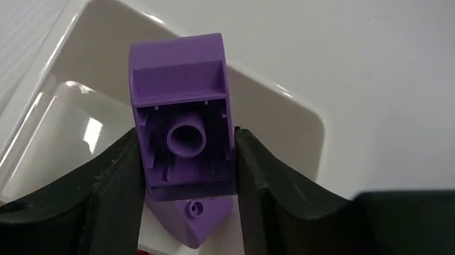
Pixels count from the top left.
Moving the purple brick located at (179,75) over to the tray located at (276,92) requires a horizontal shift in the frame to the right.
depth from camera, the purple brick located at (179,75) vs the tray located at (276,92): closer
